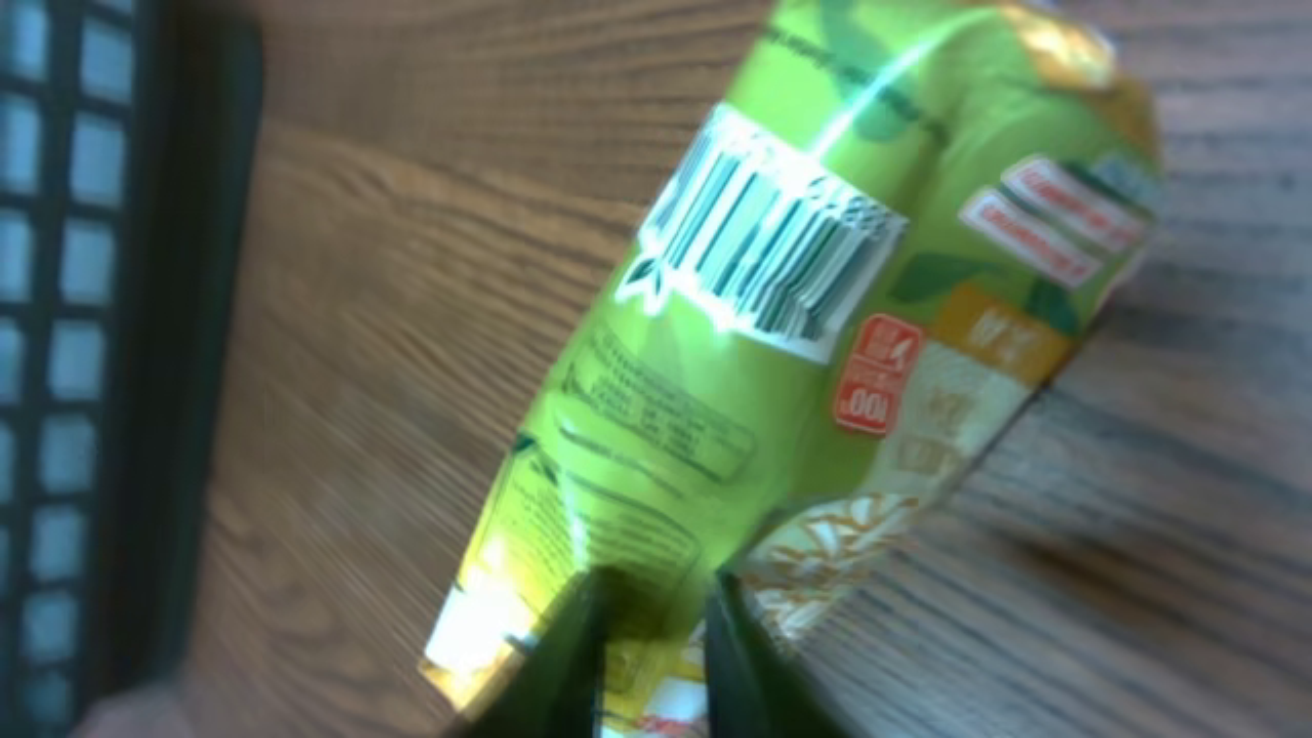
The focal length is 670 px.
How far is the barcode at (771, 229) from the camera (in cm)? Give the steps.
Actual size ≈ 2.1 cm
Opposite edges: (716, 324), (812, 160)
Apparent size = √((812 − 716)² + (324 − 160)²) = 190 px
Distance = focal length × actual size / apparent size = 670 × 2.1 / 190 = 7.4 cm
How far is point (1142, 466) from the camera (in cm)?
10.0
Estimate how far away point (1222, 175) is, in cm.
9.5
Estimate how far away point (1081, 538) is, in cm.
10.4
